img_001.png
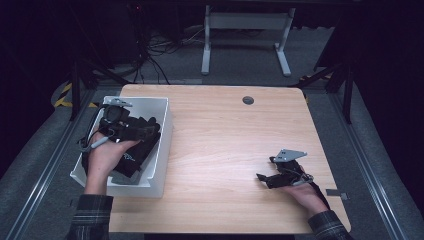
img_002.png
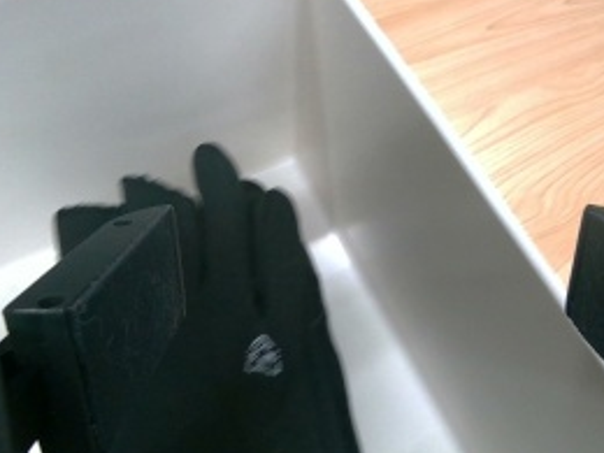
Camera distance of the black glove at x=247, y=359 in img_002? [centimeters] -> Somewhere near 25.2 cm.
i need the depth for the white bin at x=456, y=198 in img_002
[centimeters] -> Maybe 15.4 cm.
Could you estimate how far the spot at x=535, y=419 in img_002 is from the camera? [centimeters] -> Around 16.0 cm.
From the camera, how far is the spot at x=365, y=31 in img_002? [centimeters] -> About 16.6 cm.
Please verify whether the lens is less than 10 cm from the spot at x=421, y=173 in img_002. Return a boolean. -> False
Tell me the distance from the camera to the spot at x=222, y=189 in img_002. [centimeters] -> Approximately 28.5 cm.
